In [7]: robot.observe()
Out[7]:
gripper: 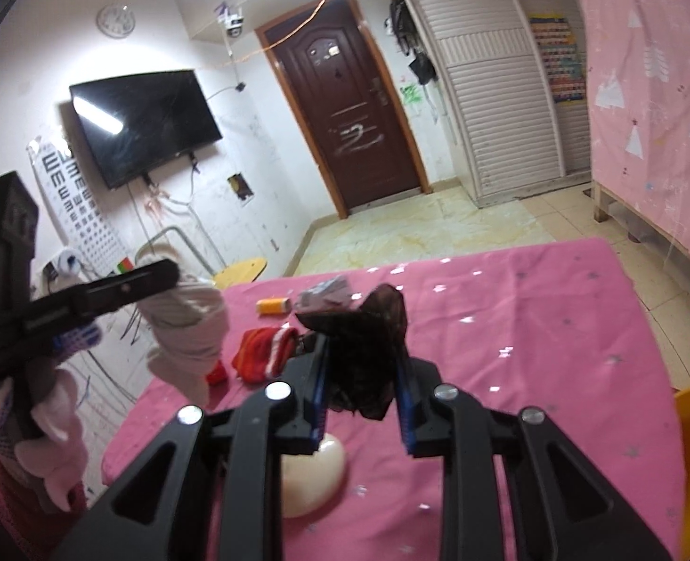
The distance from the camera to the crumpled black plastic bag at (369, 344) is 0.3 ft.
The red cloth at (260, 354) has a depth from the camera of 1.0 ft.
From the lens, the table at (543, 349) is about 0.6 ft away.
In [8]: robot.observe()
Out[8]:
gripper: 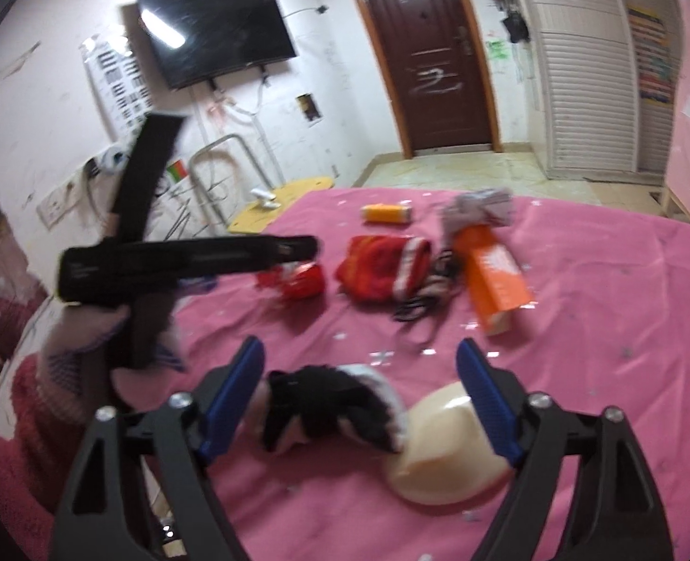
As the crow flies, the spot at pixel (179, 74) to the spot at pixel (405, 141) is 6.7 ft.
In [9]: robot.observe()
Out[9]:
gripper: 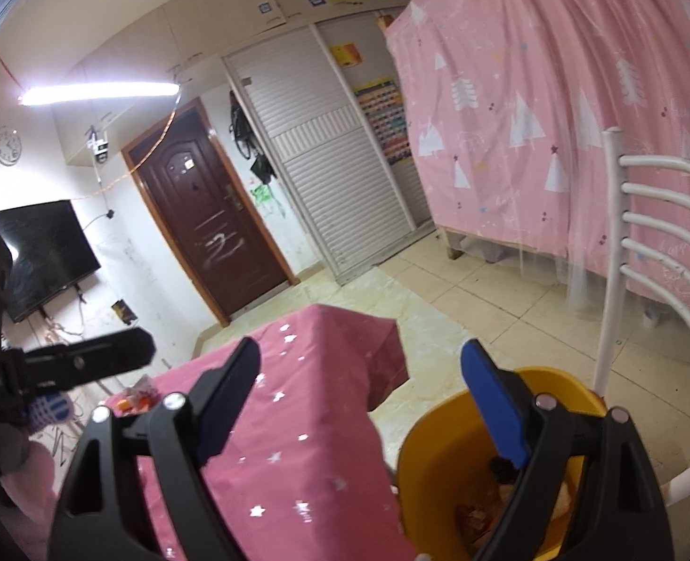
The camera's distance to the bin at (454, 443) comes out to 1.0 ft.
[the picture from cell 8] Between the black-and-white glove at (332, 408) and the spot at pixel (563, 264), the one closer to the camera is the black-and-white glove at (332, 408).
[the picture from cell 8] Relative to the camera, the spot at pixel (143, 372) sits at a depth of 0.5 ft.
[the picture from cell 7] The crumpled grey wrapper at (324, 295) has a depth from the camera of 0.9 ft.
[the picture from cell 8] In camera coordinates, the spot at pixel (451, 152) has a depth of 7.6 ft.
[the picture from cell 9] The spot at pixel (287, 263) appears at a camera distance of 9.0 ft.
